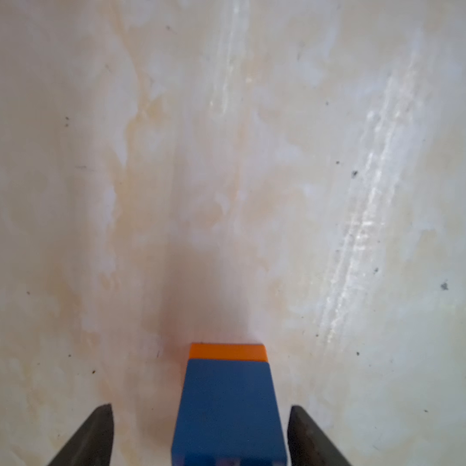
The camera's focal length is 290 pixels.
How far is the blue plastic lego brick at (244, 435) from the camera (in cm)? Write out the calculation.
Physical size ≈ 3.1 cm
Edge pixels: (174, 432), (283, 437)
Size in pixels = sqrt((283 - 174)^2 + (437 - 432)^2) = 109 px
Depth = focal length * physical size / size in pixels = 290 * 3.1 / 109 = 8.2 cm
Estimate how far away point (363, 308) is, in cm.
11.5
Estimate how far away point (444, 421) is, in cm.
12.7
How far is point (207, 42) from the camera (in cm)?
9.3
